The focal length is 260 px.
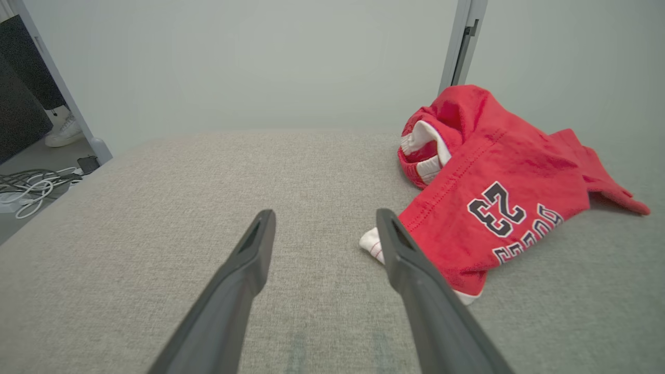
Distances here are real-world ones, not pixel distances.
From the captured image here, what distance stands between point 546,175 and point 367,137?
0.228 metres

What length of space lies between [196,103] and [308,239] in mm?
587

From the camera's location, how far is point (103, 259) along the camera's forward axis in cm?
20.6

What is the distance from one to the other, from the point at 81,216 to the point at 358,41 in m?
0.560

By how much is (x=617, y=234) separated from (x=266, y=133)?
0.422 metres

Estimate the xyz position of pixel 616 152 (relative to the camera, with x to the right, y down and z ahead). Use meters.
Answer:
(0.398, -0.041, 0.337)

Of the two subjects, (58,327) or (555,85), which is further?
(555,85)

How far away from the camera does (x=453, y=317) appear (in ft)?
0.199

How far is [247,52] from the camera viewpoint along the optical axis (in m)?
0.576

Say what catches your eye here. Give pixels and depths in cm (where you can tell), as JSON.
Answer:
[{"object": "dark panel", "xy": [17, 104]}, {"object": "white shoe", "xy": [65, 135], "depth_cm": 128.6}]

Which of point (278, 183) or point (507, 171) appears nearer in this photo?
point (507, 171)

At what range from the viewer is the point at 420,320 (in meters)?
0.067

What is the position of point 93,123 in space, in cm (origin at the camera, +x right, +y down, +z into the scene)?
(-63.9, -16.0, 67.6)

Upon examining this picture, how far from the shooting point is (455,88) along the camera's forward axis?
0.785ft

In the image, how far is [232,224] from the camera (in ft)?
0.750

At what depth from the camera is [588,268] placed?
7.13 inches

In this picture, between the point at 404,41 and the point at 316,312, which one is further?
the point at 404,41

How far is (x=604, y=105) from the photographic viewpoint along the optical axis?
0.639 m
